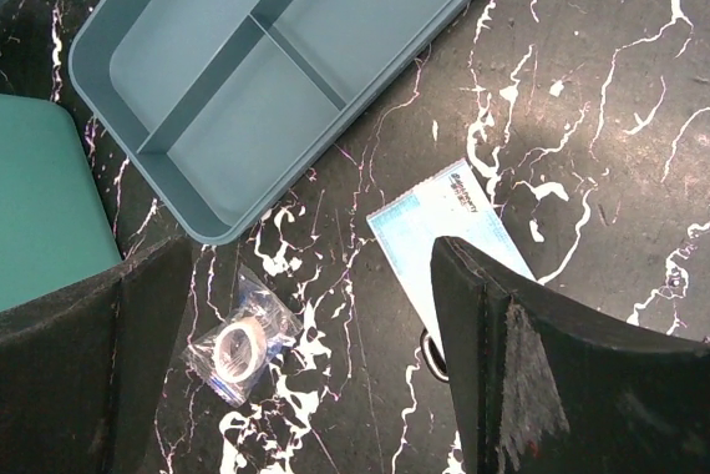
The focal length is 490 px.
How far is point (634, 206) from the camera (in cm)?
22.0
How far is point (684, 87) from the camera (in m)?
0.210
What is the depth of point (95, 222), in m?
0.300
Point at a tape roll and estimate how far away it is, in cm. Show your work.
Location: (241, 343)
Edge pixels: (240, 319), (240, 382)
Size in pixels = 382 - 319 = 63 px
Actual size ~ 3.8 cm
Depth = focal length * actual size / size in pixels = 490 * 3.8 / 63 = 29.6 cm
